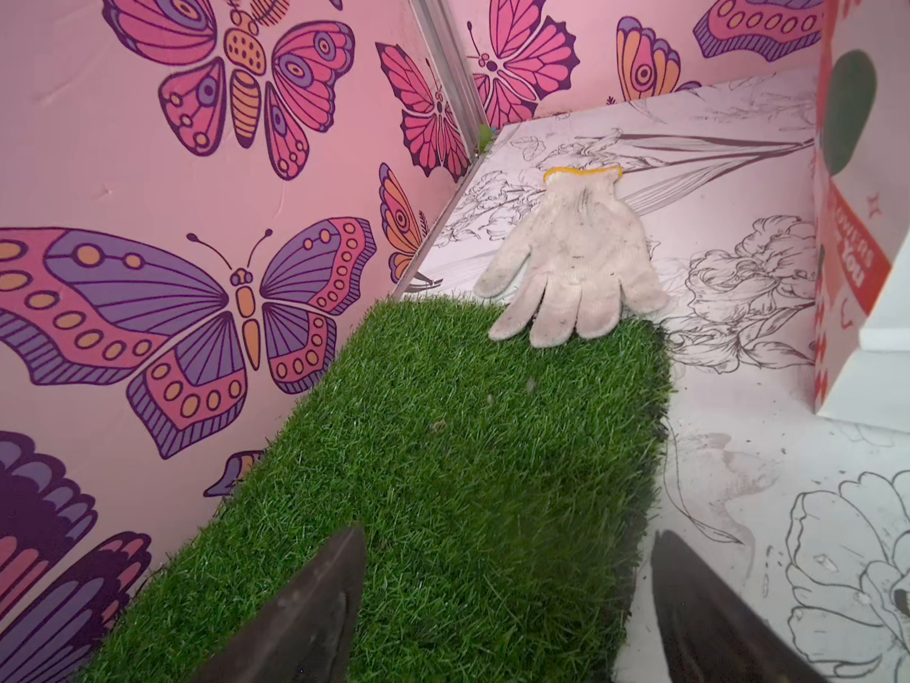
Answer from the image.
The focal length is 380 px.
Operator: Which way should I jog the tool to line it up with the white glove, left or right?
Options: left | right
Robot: right
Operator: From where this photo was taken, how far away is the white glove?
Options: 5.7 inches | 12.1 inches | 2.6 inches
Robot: 12.1 inches
